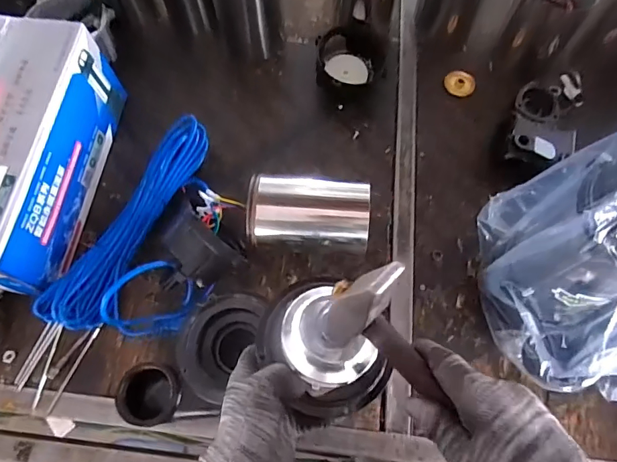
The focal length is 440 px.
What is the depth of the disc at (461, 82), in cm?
85.3
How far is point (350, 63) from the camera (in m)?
0.80
